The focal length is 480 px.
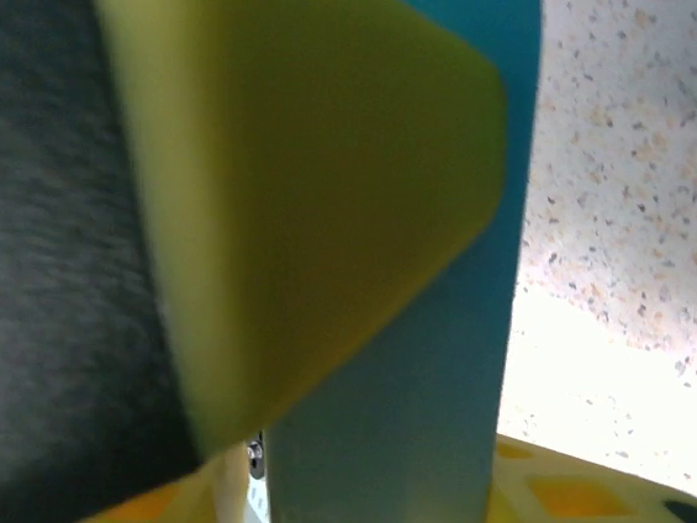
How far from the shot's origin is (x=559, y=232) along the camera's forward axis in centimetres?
18.3

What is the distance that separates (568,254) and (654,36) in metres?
0.075

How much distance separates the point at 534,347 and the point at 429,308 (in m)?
0.156

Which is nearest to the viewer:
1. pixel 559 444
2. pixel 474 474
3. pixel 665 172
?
pixel 474 474

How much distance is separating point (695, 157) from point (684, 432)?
91 mm

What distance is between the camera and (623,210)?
0.543ft

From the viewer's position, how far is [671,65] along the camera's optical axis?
0.149 meters

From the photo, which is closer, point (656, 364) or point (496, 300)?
point (496, 300)

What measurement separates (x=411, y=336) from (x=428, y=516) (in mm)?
30

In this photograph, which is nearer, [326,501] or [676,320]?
[326,501]

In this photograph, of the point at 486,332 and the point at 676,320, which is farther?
the point at 676,320

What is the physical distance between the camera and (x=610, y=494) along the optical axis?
0.219 feet

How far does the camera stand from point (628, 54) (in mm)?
157

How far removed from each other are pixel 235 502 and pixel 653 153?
15.9 centimetres

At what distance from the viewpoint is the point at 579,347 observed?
18.5 centimetres

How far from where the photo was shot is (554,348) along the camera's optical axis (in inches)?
7.57

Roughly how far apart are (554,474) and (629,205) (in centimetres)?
12.5

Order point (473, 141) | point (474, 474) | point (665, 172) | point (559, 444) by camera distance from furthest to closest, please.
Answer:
1. point (559, 444)
2. point (665, 172)
3. point (474, 474)
4. point (473, 141)

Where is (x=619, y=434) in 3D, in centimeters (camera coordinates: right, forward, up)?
(10.1, 17.8, -6.5)

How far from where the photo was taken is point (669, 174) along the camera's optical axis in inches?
6.07

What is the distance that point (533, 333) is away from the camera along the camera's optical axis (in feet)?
0.650

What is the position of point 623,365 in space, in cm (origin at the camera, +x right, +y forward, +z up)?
(9.9, 17.3, -3.8)

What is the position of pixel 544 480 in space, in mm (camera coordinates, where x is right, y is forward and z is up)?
(28, 69, -32)
